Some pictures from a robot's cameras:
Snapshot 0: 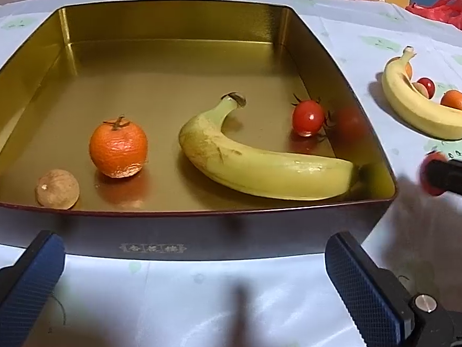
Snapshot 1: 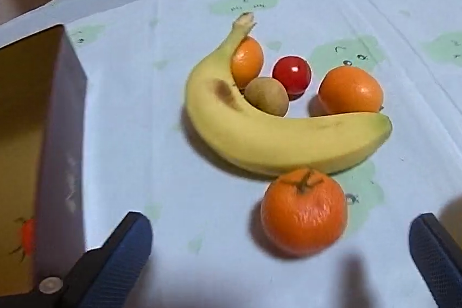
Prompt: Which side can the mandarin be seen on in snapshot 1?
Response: right

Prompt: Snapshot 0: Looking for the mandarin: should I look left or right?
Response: left

